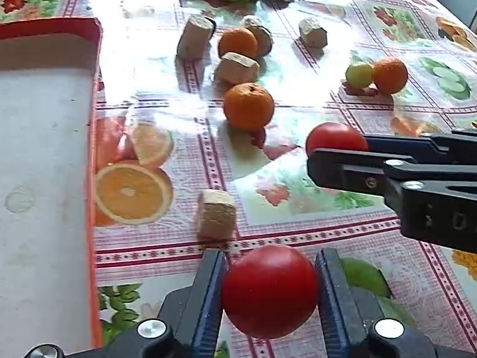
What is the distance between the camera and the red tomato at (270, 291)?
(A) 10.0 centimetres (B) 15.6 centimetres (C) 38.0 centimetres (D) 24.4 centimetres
A
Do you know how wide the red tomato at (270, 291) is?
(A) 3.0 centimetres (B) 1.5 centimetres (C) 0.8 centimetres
A
